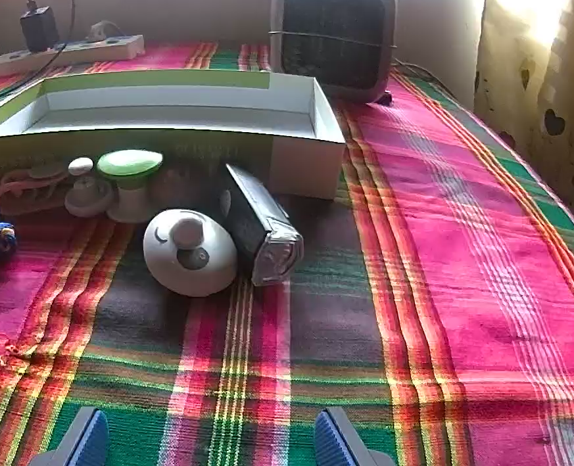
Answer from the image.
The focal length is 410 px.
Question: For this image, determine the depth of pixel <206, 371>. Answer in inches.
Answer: That's 5.1 in.

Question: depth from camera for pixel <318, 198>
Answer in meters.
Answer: Roughly 0.229 m.

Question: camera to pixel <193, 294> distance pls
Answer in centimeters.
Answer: Its depth is about 15.1 cm.

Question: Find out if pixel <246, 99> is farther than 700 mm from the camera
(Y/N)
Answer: N.

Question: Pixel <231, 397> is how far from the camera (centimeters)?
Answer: It's roughly 12.4 cm from the lens.

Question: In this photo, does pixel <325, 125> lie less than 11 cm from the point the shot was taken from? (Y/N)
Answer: N.

